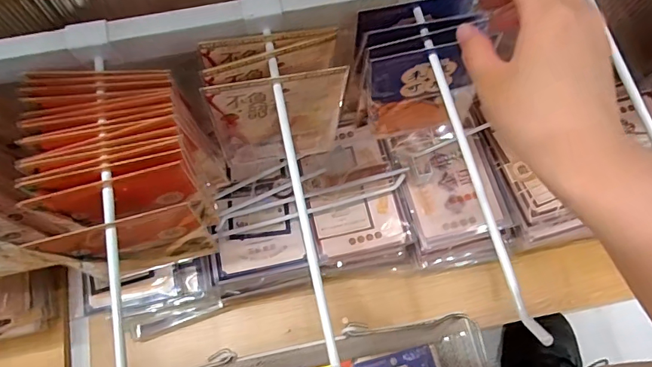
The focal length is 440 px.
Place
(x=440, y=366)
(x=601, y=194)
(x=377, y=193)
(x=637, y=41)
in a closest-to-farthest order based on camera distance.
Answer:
(x=601, y=194) → (x=440, y=366) → (x=377, y=193) → (x=637, y=41)

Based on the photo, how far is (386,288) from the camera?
59.3 centimetres

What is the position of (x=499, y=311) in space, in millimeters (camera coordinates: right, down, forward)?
(228, 169, 584)

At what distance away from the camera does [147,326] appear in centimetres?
54.2

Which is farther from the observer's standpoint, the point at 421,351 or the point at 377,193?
the point at 377,193

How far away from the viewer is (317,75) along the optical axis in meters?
0.31

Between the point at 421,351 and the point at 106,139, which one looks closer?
the point at 106,139

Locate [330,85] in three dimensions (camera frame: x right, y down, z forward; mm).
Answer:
(3, -72, 327)

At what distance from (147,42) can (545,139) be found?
0.26m

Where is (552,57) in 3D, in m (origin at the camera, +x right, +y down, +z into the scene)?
(0.111, -0.062, 0.222)

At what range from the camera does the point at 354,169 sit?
564mm

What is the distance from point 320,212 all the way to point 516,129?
332mm

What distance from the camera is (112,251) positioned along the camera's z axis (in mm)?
274

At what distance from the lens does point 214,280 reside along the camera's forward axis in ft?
1.65

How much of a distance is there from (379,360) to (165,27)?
394 millimetres

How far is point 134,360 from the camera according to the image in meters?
0.55

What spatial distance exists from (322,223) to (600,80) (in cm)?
36.0

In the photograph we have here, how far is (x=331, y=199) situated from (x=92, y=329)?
34.3cm

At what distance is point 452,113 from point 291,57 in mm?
120

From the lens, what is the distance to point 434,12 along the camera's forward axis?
1.111ft

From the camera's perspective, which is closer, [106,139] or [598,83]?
[598,83]

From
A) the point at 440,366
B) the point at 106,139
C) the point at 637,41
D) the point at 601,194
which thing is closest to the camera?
the point at 601,194

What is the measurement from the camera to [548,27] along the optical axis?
0.740 ft
